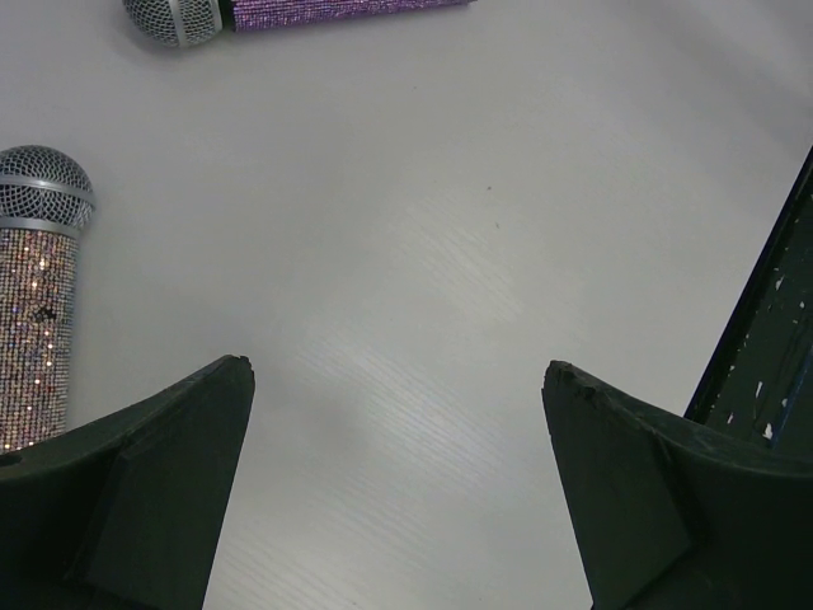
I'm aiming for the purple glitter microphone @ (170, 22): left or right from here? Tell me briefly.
From what I can see, left.
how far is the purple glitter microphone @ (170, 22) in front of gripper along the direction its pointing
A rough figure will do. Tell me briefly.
Something like 23 cm.
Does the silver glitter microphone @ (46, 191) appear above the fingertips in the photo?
Yes.
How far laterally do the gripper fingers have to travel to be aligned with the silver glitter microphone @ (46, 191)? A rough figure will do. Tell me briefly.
About 18 cm left, I think.
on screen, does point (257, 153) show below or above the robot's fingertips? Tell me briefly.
Point (257, 153) appears above the robot's fingertips in the photo.
